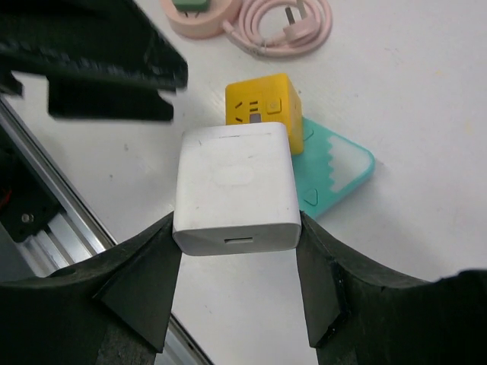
Taking the camera as the origin, where is the plug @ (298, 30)? Express it as x, y, z in m along x forward, y left, z up.

(0.325, -0.053, 0.165)

